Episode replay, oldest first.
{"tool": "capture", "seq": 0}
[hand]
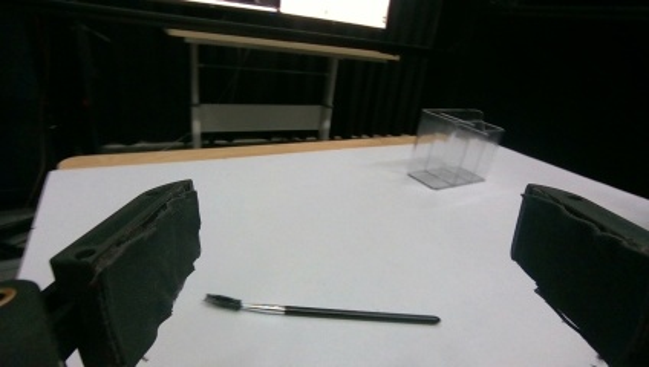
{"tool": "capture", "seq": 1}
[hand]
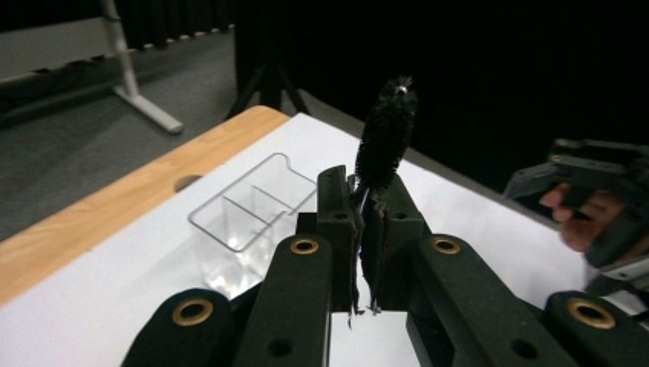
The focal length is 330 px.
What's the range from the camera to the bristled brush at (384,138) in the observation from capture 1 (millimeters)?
Around 79 millimetres.
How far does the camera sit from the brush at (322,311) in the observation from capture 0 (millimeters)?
Around 239 millimetres.
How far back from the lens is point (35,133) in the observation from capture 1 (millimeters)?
Around 1434 millimetres.
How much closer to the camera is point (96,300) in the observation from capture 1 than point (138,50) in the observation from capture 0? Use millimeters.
1381 millimetres.
